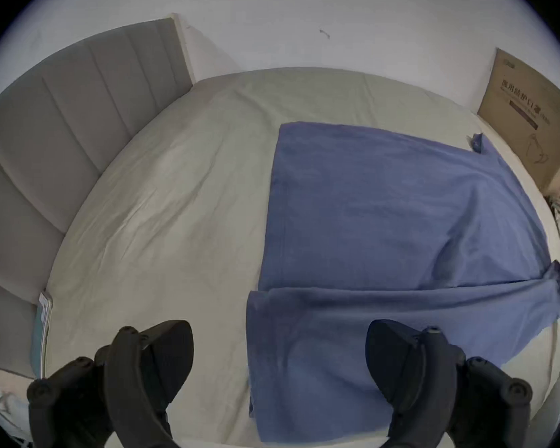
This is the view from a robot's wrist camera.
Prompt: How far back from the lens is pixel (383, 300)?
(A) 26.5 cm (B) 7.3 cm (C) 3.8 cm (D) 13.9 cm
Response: D

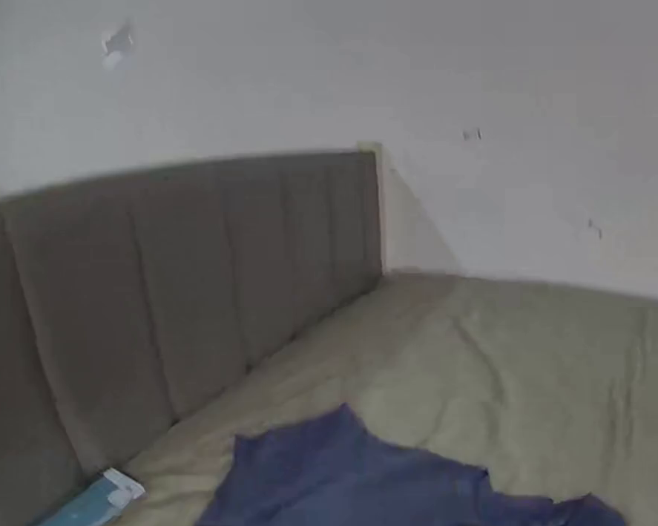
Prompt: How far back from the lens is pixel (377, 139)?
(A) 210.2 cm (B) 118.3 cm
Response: B

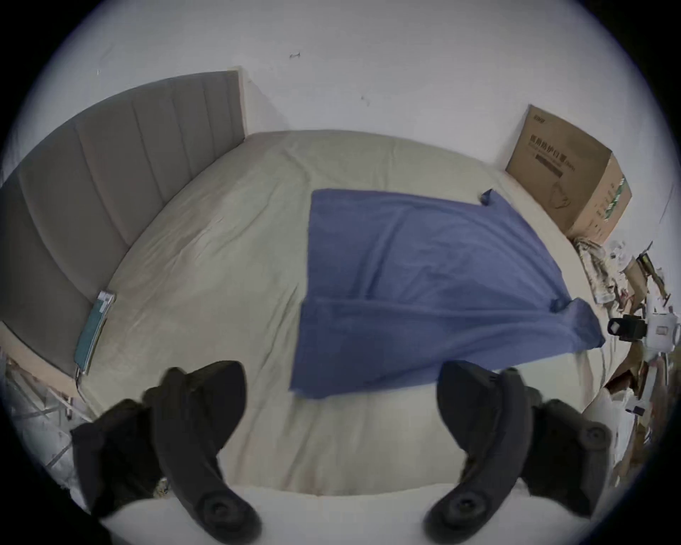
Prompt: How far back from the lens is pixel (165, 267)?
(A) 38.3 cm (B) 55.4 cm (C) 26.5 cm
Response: C

